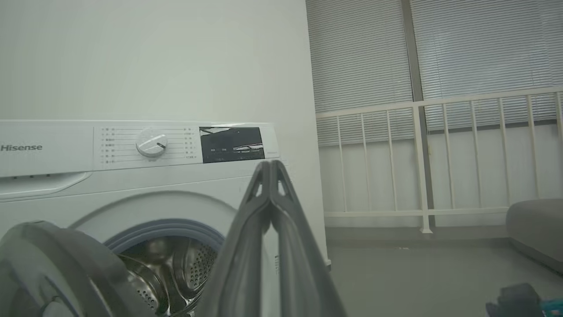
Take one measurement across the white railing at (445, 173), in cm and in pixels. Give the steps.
Real span ≈ 109.5 cm
Opposite edges: (438, 99), (450, 214)
Apparent span = √((450 − 438)² + (214 − 99)²) = 116 px
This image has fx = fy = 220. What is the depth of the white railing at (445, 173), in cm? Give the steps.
Distance = focal length × real span / apparent span = 220 × 109.5 / 116 = 207.7 cm
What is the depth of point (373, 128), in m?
2.152
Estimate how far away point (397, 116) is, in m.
2.126
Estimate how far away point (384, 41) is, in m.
2.152
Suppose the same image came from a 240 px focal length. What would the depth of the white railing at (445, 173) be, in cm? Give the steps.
Distance = focal length × real span / apparent span = 240 × 109.5 / 116 = 226.6 cm
